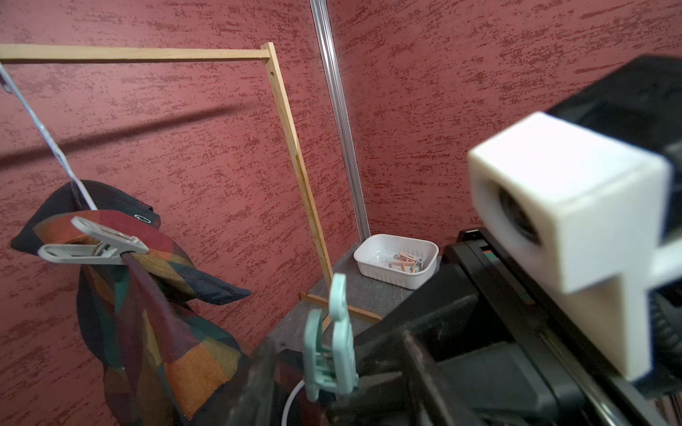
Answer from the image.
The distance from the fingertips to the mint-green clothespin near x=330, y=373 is 14 mm.
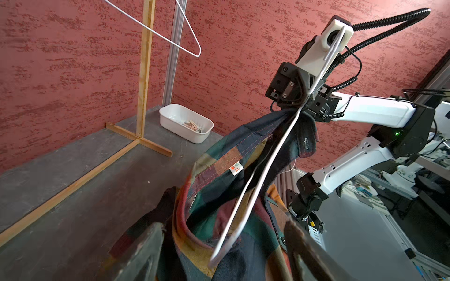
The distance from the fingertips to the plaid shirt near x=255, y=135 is 152 mm.
